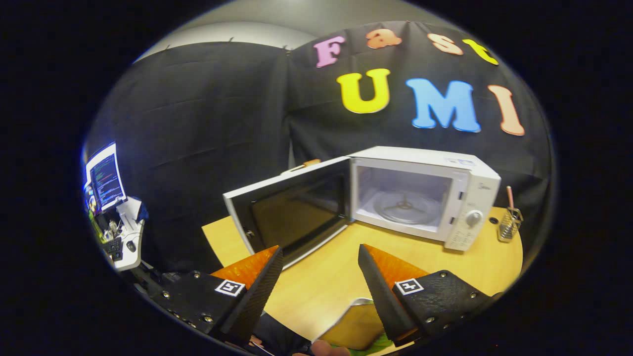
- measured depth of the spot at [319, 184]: 14.3 in.
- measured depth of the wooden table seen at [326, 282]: 11.3 in.
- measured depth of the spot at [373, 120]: 29.7 in.
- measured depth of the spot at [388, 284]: 2.9 in.
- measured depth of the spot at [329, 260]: 14.2 in.
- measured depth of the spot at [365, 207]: 20.3 in.
